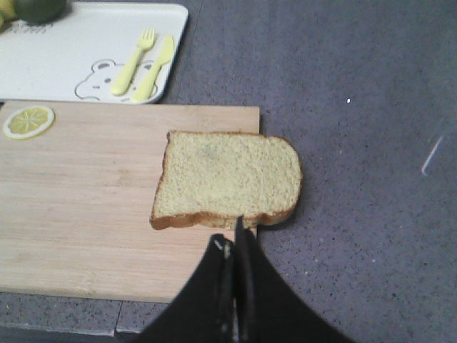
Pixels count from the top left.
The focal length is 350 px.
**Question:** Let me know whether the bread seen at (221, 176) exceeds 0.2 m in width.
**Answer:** no

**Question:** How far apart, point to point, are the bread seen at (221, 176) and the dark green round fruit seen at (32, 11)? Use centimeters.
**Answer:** about 46.4 cm

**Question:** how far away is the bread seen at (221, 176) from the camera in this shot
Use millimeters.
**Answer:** about 351 mm

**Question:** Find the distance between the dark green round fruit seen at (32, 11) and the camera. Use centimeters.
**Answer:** about 57.6 cm

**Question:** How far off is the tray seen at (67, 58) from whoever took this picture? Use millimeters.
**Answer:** about 536 mm

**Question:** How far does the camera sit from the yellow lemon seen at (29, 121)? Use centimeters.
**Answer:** about 42.7 cm

